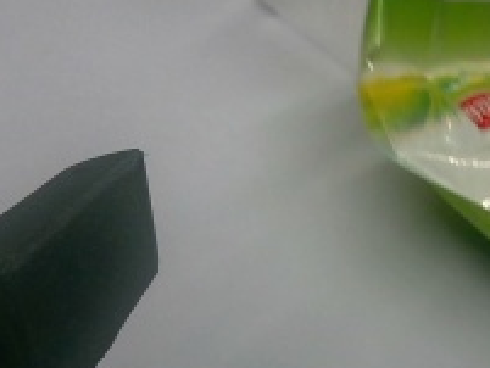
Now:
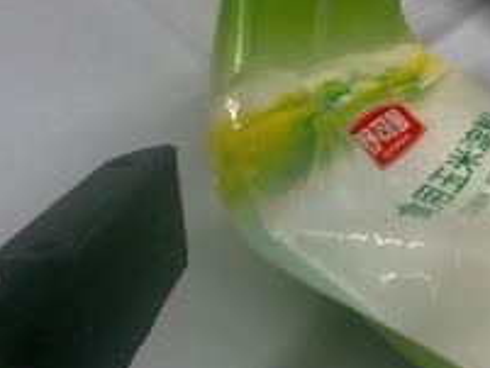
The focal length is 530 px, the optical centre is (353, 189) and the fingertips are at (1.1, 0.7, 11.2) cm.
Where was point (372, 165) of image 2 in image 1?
[474, 126]
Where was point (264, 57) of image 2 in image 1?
[394, 52]
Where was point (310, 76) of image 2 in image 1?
[429, 71]
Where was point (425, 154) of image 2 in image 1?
out of view
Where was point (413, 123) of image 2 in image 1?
out of view
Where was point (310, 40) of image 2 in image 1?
[429, 45]
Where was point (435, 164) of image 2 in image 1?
out of view
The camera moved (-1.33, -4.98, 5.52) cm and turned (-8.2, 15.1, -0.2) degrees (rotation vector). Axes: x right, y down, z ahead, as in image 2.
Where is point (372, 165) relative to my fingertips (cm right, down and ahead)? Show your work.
Same point in image 1: (474, 126)
Lens distortion: small
With the camera's turn undone = (474, 126) rotated by (8.2, -15.1, 0.2) degrees = (334, 50)
Parallax in y = 50 - 165 = -115 px
Pixels from centre = 50 - 189 = -139 px
Depth = (focal length * move down - pixels from centre * move ahead) / parallax = (530 * (-4.98) - (-139) * 5.52) / (-115) = (-2639.4 - (-767.28)) / (-115) = -1872.12 / (-115) = 16.3 cm
Right of the camera = (x - centre x) * depth / focal length = (372 - 353) * 16.3 / 530 = 0.6 cm
Down from the camera = (y - centre y) * depth / focal length = (165 - 189) * 16.3 / 530 = -0.7 cm
Offset = (right, down, depth) - fingertips = (0.6, -0.7, 16.3) - (1.1, 0.7, 11.2) = (-0.5, -1.4, 5.1) cm
Between the fingers? no
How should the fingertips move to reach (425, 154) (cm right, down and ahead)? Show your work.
Same point in image 1: out of view, so can't triangulate
Depth by eye ≈ 17.5 cm
Right of the camera = (x - centre x) * depth / focal length = (425 - 353) * 17.5 / 530 = 2.4 cm
Down from the camera = (y - centre y) * depth / focal length = (154 - 189) * 17.5 / 530 = -1.2 cm
Offset = (right, down, depth) - fingertips = (2.4, -1.2, 17.5) - (1.1, 0.7, 11.2) = (1.3, -1.9, 6.3) cm
Between the fingers? no
